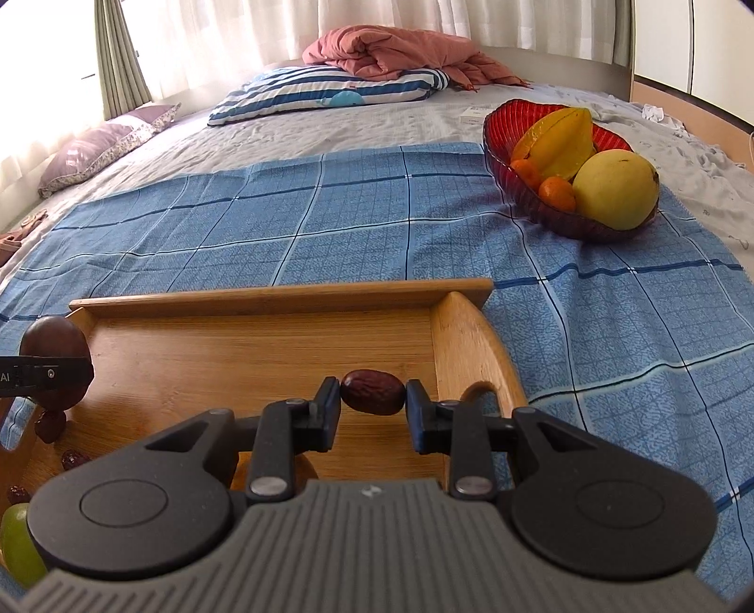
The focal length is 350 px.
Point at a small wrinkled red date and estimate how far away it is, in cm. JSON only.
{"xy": [373, 392], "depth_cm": 12.8}
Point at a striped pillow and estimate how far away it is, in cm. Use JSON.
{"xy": [330, 92], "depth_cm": 82.5}
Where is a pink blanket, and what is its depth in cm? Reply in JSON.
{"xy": [401, 50], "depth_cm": 78.0}
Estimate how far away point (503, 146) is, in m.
0.344
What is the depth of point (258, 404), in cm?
18.7
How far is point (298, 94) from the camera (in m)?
0.840
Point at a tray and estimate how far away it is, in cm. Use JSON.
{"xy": [264, 349], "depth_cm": 21.7}
